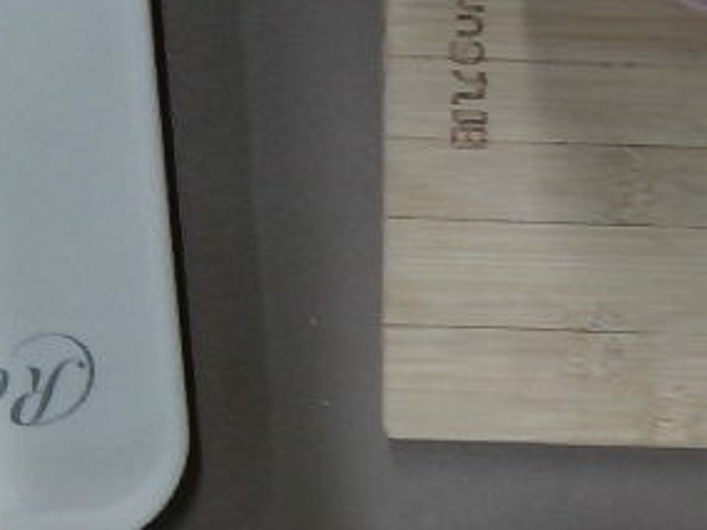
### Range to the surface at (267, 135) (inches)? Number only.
13.8

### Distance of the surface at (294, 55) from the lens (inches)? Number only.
13.7

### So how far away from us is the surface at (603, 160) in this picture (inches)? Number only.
12.6

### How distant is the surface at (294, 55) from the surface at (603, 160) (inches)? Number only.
3.8

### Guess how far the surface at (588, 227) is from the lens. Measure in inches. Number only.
12.7

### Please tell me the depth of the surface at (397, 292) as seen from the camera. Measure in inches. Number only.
13.0

